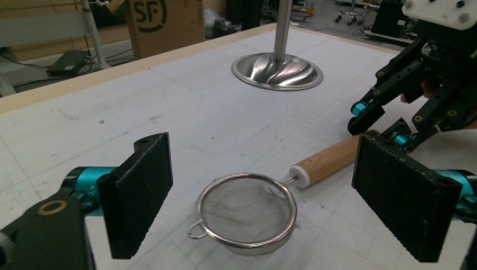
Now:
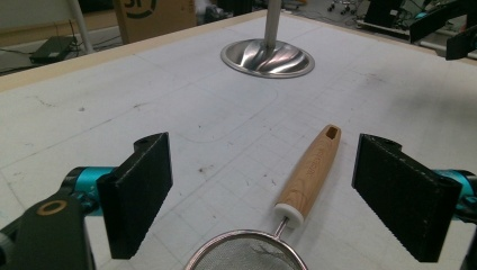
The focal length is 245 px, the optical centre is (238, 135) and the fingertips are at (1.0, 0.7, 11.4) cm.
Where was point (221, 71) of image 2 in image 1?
[232, 84]
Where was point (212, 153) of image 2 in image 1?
[225, 164]
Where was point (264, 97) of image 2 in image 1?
[275, 109]
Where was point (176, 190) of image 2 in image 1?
[191, 199]
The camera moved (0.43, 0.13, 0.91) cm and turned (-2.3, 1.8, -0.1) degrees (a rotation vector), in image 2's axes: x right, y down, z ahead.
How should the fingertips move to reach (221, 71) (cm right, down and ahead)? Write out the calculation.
In image 1: (232, 84)
Lens distortion: small
Without the rotation = (232, 84) rotated by (2.3, -1.8, 0.1) degrees = (224, 74)
Disparity in x = 224 - 221 = 3 px, too small to triangulate
Depth by eye ≈ 34.4 cm
Right of the camera = (x - centre x) × depth / focal length = (221 - 238) × 34.4 / 245 = -2.4 cm
Down from the camera = (y - centre y) × depth / focal length = (71 - 135) × 34.4 / 245 = -9.0 cm
Offset = (right, down, depth) - fingertips = (-2.4, -9.0, 34.4) - (1.0, 0.7, 11.4) = (-3.4, -9.7, 23.0) cm
Between the fingers? no
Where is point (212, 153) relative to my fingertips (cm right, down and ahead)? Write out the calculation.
In image 1: (225, 164)
Lens distortion: small
Without the rotation = (225, 164) rotated by (2.3, -1.8, 0.1) degrees = (217, 154)
Disparity in x = 217 - 212 = 5 px, too small to triangulate
Depth by eye ≈ 21.7 cm
Right of the camera = (x - centre x) × depth / focal length = (212 - 238) × 21.7 / 245 = -2.3 cm
Down from the camera = (y - centre y) × depth / focal length = (153 - 135) × 21.7 / 245 = 1.6 cm
Offset = (right, down, depth) - fingertips = (-2.3, 1.6, 21.7) - (1.0, 0.7, 11.4) = (-3.3, 0.9, 10.3) cm
Between the fingers? no
